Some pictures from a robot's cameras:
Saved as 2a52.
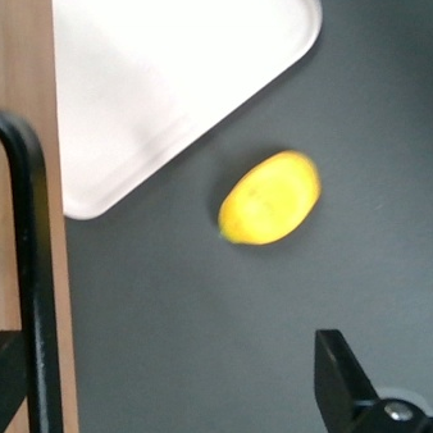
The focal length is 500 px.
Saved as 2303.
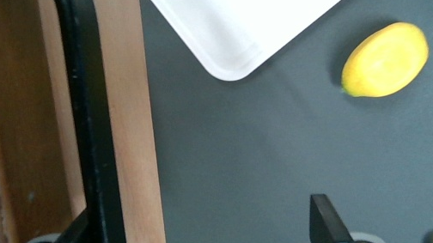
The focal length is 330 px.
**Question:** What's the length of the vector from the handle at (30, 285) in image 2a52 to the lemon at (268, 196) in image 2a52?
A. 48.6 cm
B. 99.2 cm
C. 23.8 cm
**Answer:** C

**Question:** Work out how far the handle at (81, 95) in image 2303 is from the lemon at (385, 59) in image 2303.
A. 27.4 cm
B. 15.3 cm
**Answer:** A

